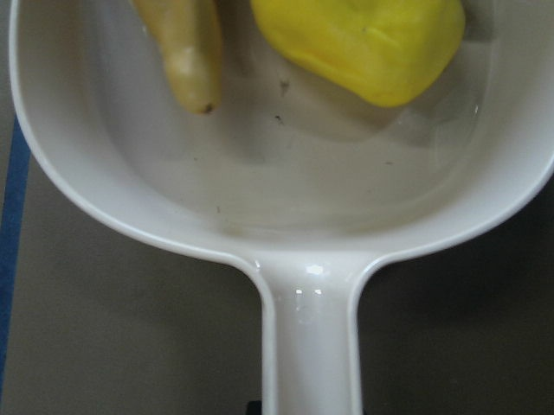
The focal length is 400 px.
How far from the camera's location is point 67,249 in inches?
7.71

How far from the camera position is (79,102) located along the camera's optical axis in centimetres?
17.7

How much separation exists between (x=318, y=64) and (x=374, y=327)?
0.13m

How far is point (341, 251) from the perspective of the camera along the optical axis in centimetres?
14.1

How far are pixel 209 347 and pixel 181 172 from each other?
8.5 cm

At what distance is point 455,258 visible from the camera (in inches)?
7.94

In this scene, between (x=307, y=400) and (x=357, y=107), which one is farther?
(x=357, y=107)

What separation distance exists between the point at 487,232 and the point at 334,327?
0.12 metres

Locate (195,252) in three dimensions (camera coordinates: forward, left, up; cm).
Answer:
(13.8, 2.8, -1.4)

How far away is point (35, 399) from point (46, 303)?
0.04 metres

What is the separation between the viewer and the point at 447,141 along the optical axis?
0.19 meters

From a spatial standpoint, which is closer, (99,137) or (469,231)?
(469,231)

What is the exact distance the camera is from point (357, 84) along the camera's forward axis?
161 mm

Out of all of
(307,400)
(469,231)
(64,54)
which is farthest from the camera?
(64,54)

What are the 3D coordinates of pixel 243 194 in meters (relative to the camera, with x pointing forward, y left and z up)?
(0.187, 0.016, 0.007)

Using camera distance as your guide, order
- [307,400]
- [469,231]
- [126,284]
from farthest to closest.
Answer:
[126,284] > [469,231] > [307,400]

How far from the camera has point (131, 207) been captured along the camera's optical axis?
0.17 meters

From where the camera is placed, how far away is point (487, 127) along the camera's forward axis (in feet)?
0.61

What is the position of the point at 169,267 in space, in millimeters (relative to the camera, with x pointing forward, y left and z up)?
(197, 53, -28)

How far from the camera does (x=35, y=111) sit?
6.10 inches

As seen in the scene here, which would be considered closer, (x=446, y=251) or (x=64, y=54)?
(x=64, y=54)

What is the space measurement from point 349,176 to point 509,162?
0.218 feet

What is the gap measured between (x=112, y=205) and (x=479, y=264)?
17.4 cm
